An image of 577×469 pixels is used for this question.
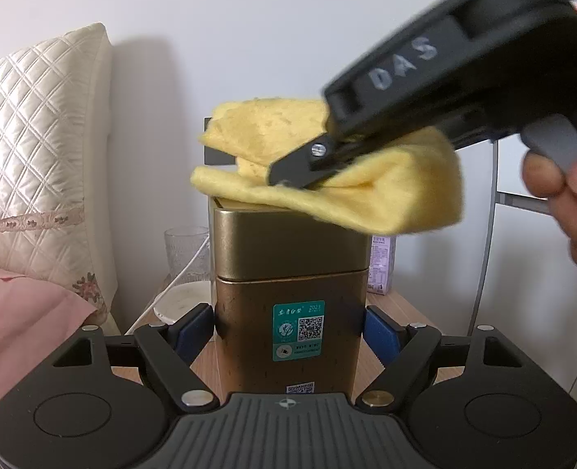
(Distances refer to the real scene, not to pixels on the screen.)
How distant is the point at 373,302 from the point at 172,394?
420 mm

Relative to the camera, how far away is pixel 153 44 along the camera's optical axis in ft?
1.528

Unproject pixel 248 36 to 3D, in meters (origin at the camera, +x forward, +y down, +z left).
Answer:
(0.484, -0.366, 0.075)

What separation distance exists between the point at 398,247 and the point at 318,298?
1.716 feet

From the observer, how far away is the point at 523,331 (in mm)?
488

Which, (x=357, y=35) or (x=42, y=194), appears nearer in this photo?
(x=42, y=194)

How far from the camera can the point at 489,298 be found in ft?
2.031

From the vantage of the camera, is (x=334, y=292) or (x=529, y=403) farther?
(x=334, y=292)

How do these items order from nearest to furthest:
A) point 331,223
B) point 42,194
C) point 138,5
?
point 331,223 → point 42,194 → point 138,5

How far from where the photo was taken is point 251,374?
0.382 ft

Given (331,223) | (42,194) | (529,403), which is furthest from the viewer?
(42,194)

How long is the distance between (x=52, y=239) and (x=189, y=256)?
0.776 ft

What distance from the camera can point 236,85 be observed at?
504 millimetres

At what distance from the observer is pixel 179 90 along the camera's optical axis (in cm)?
49.4

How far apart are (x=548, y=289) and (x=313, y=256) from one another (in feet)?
1.947

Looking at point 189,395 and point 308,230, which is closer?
point 189,395

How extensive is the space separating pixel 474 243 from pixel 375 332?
62.3 cm

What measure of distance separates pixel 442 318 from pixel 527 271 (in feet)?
0.763

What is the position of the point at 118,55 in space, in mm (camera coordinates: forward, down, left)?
(460, -350, 332)

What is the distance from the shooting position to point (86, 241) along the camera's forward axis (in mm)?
427

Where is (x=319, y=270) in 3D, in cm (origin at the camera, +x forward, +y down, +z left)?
(11.5, 1.4, -1.2)

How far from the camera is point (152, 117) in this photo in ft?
1.633

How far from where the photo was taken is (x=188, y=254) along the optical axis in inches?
18.10
